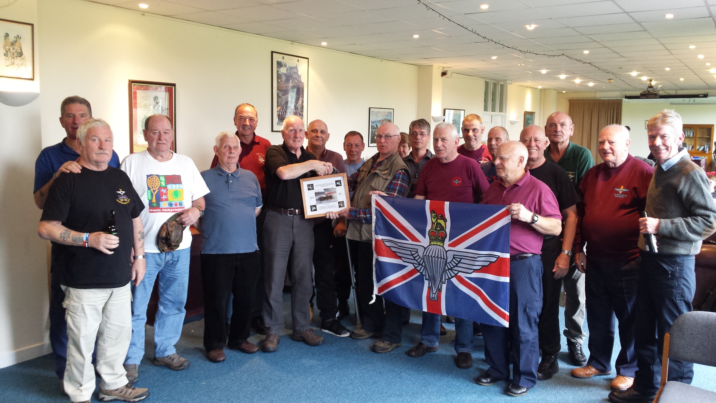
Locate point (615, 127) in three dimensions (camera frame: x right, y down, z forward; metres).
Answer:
(1.60, -0.46, 3.14)

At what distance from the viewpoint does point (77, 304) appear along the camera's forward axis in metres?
2.77

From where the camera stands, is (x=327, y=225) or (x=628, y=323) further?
(x=327, y=225)

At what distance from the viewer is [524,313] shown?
3141mm

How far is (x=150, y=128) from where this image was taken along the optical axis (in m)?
3.20

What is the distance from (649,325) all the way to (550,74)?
10810 mm

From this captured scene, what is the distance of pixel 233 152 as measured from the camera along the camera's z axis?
354 cm

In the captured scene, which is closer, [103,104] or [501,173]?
[501,173]

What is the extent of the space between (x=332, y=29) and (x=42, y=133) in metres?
3.78

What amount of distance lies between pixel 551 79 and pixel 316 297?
11345 millimetres

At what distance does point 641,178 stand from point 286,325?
2.97 metres

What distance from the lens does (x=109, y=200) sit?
2828 mm

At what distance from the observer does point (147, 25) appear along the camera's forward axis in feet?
19.6

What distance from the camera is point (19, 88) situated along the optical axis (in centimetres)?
340

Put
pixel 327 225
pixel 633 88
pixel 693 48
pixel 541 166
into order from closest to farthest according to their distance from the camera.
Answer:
pixel 541 166, pixel 327 225, pixel 693 48, pixel 633 88

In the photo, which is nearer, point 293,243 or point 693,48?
point 293,243

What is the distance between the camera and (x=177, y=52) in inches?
249

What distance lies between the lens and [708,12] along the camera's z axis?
587 cm

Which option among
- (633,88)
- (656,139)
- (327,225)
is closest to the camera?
(656,139)

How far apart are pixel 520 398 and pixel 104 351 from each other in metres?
2.52

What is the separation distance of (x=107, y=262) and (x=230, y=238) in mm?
878

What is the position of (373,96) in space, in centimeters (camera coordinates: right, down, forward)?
(31, -203, 979)

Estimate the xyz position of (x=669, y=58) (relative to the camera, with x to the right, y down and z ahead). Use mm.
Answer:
(5891, -2698, 9594)
